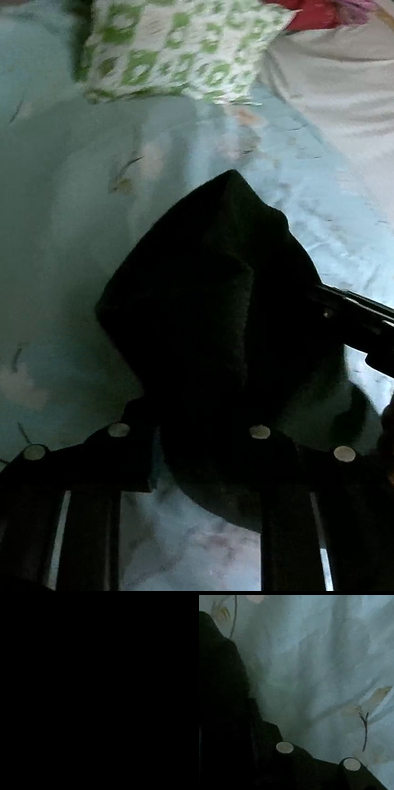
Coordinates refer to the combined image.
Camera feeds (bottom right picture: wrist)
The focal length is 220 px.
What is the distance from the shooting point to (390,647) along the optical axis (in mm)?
159

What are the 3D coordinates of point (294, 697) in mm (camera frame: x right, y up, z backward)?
(-1, -4, -163)

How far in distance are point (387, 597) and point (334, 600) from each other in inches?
1.88

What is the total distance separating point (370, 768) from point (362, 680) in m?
0.061

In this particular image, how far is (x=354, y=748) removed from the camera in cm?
14.8

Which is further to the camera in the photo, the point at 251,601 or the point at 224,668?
the point at 251,601

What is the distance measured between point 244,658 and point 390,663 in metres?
0.112

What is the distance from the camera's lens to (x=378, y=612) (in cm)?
16.7

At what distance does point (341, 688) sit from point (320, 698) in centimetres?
1.6

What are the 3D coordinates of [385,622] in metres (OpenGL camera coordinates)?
(0.074, 0.050, -0.164)

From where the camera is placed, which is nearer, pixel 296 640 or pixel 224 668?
pixel 224 668

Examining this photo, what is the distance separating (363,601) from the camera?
0.562 ft

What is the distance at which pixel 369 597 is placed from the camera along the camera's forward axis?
171 mm

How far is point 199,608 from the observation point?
187 millimetres

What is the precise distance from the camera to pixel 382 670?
0.157m

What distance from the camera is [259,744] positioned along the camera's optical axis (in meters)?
0.090
